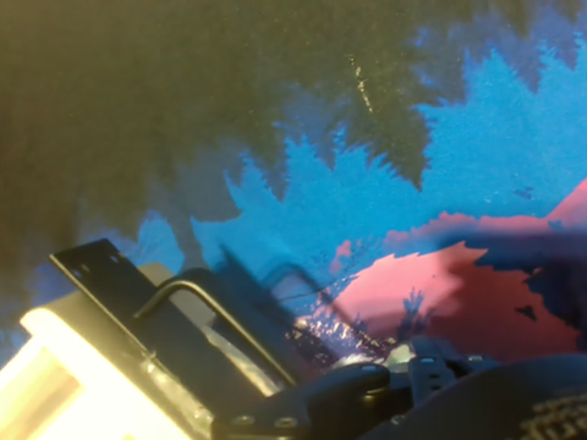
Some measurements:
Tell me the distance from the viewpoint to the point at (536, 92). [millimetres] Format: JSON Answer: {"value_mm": 323}
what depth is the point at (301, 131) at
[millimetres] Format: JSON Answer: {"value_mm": 356}
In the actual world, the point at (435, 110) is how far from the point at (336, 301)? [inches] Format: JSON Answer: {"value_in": 5.5}
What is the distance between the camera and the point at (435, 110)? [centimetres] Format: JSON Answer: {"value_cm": 33.7}
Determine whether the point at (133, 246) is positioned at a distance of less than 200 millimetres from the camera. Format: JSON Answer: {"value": false}
